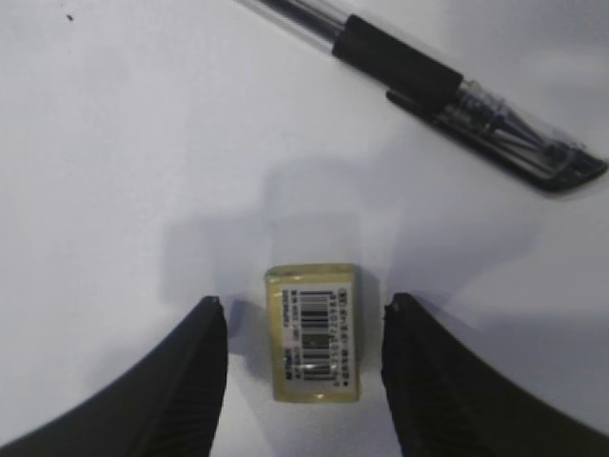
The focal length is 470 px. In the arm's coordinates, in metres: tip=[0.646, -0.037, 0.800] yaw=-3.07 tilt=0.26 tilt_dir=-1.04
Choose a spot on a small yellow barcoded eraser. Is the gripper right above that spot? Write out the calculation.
Small yellow barcoded eraser: at (314, 346)
Spot straight below the gripper: (301, 308)
Offset right in the picture ≈ 0.005 m
Offset up in the picture ≈ -0.006 m
Picture right, in the arm's axes = (cos(yaw), sin(yaw)) = (cos(-3.07), sin(-3.07)) = (-0.997, -0.072)
Picture up, in the arm's axes = (-sin(yaw), cos(yaw)) = (0.072, -0.997)
Move = offset right * picture right + offset up * picture up = 0.005 * (-0.997, -0.072) + (-0.006) * (0.072, -0.997) = (-0.005, 0.006) m
Target = tip + move = (0.646, -0.037) + (-0.005, 0.006) = (0.641, -0.031) m
Distance to move = sqrt((-0.005)^2 + 0.006^2) = 0.008 m
Lined up (within 0.02 m)? 0.008 < 0.02, so yes
